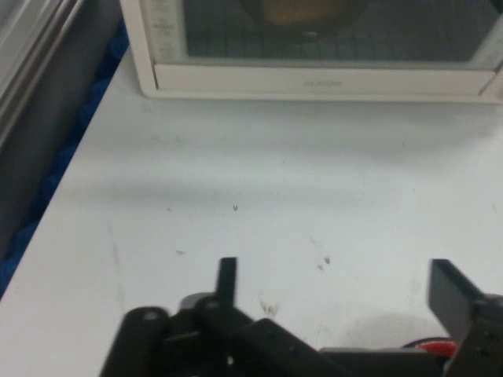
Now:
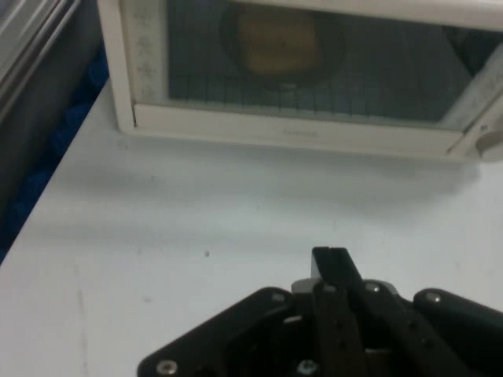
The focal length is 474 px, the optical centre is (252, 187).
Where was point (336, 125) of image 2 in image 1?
[360, 72]
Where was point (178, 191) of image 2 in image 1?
[203, 151]
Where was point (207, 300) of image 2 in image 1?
[238, 254]
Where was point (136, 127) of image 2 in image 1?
[158, 89]
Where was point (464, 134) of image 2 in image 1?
[495, 73]
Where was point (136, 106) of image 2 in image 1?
[156, 66]
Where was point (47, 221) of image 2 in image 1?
[79, 185]
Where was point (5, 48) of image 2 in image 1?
[27, 23]
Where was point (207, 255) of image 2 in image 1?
[235, 210]
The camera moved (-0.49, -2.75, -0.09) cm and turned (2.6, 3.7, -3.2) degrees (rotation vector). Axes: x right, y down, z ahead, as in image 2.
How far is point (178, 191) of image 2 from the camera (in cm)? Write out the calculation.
Same point in image 1: (203, 151)
Lens distortion: small
Without the rotation = (203, 151) rotated by (-2.6, -3.7, 3.2) degrees = (173, 169)
Parallax in y = 169 − 191 = -22 px
Pixels from centre = 169 − 187 = -18 px
Depth = (focal length × move down − pixels from centre × move ahead) / parallax = (474 × (-2.75) − (-18) × (-0.09)) / (-22) = (-1303.5 − 1.62) / (-22) = -1305.12 / (-22) = 59.3 cm
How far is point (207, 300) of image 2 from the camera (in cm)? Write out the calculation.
Same point in image 1: (238, 254)
Lens distortion: small
Without the rotation = (238, 254) rotated by (-2.6, -3.7, 3.2) degrees = (203, 275)
Parallax in y = 275 − 300 = -25 px
Pixels from centre = 275 − 187 = 88 px
Depth = (focal length × move down − pixels from centre × move ahead) / parallax = (474 × (-2.75) − 88 × (-0.09)) / (-25) = (-1303.5 − (-7.92)) / (-25) = -1295.58 / (-25) = 51.8 cm
